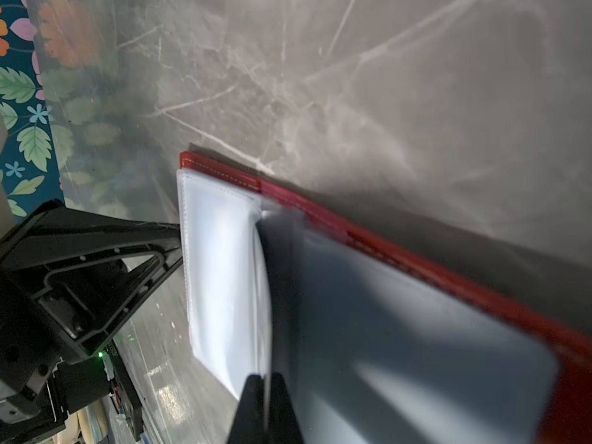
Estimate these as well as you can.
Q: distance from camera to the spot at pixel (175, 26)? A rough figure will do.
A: 13cm
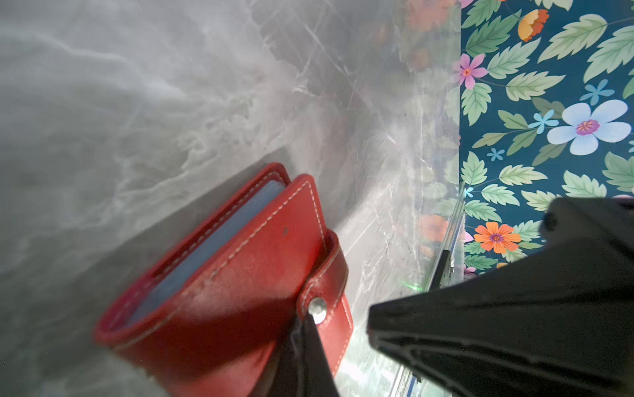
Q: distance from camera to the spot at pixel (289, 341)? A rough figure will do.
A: 8cm
